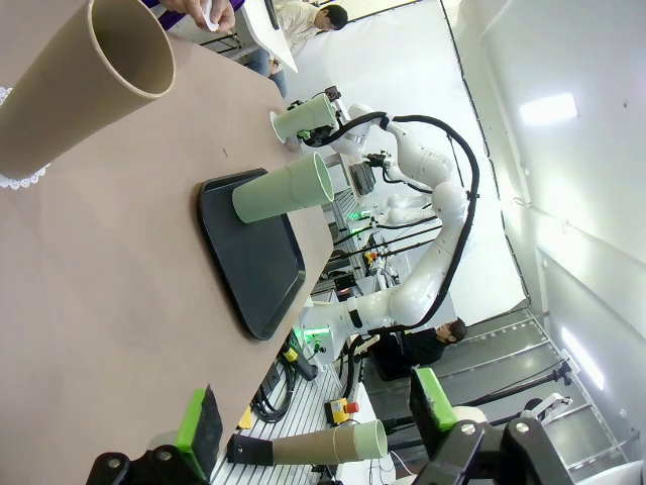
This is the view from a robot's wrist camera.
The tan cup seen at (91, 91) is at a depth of 16.3 cm.
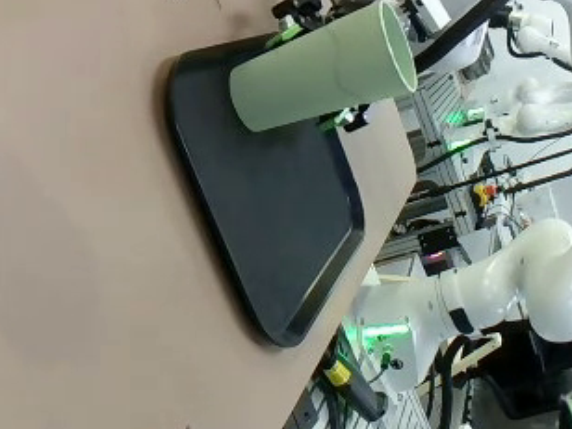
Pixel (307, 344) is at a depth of 61.9 cm.
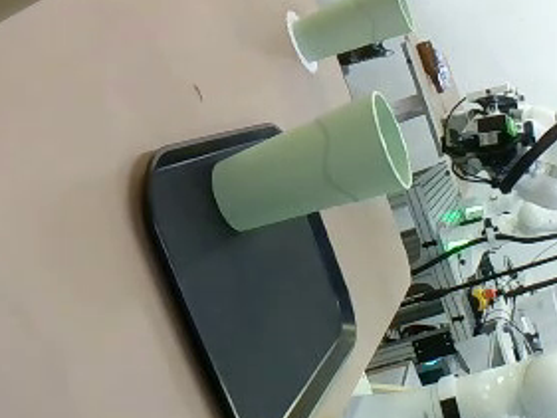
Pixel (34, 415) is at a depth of 34.2 cm.
